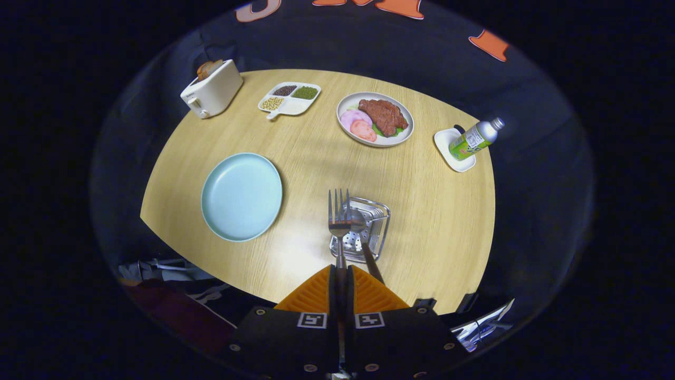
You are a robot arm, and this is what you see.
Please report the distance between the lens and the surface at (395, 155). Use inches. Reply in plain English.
Looking through the camera, the surface at (395, 155) is about 14.7in away.
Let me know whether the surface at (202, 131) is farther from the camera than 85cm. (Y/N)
N
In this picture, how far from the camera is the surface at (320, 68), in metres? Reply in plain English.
The z-distance from the camera to the surface at (320, 68) is 0.505m.
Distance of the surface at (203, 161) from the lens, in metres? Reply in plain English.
The camera is separated from the surface at (203, 161) by 0.343m.
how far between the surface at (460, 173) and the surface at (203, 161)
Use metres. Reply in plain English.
The estimated distance from the surface at (203, 161) to the surface at (460, 173) is 0.685m.
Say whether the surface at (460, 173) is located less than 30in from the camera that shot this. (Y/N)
Y
